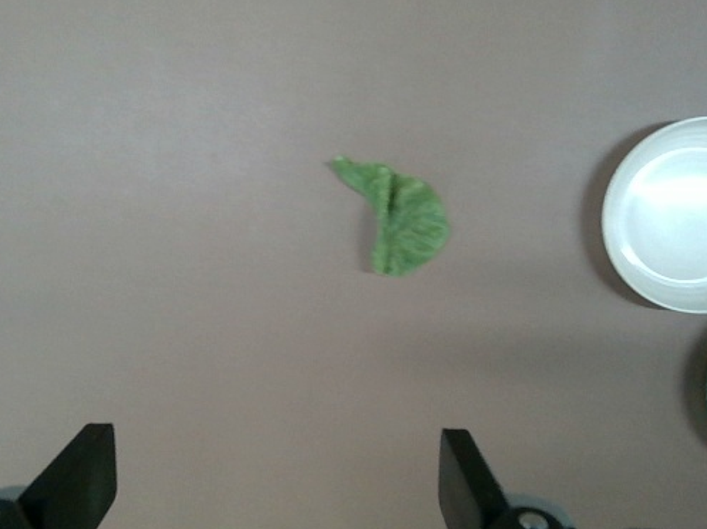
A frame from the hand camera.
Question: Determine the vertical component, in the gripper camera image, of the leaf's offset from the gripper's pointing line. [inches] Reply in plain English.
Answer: 1.8 inches up in the wrist view.

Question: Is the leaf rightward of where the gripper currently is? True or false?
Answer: true

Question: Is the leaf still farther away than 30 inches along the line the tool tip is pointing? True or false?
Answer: false

